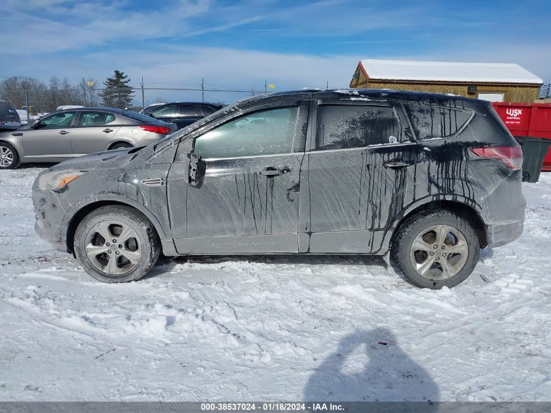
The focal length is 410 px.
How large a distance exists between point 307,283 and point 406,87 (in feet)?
66.9

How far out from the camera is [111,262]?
394cm

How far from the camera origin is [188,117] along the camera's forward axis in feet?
50.9

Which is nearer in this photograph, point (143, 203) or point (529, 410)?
point (529, 410)

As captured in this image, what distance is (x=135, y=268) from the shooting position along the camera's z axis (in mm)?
3939

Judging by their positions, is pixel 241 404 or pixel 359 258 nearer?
pixel 241 404

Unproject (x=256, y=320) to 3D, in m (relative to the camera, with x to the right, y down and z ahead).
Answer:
(-0.15, 0.91, 3.31)

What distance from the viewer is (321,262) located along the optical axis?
14.8ft

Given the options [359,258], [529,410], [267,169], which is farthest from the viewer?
[359,258]

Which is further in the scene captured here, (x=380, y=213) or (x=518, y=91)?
(x=518, y=91)

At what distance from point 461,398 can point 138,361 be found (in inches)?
81.8

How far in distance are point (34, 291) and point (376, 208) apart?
10.5 feet

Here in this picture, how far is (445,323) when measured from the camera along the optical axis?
10.9 feet

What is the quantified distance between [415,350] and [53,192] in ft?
11.4

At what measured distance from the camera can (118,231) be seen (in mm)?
3959

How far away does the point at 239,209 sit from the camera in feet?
12.5

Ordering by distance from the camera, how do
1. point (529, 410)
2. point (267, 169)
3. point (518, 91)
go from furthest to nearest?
point (518, 91) → point (267, 169) → point (529, 410)

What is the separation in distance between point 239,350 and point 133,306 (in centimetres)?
113

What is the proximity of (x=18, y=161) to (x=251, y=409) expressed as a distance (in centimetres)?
1043

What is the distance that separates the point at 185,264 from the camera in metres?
4.48

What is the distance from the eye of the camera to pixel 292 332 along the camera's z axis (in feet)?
10.4

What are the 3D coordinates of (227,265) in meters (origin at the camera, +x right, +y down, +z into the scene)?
(-0.51, 0.62, 4.41)

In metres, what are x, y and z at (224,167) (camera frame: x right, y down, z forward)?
(-0.46, -0.36, 3.76)
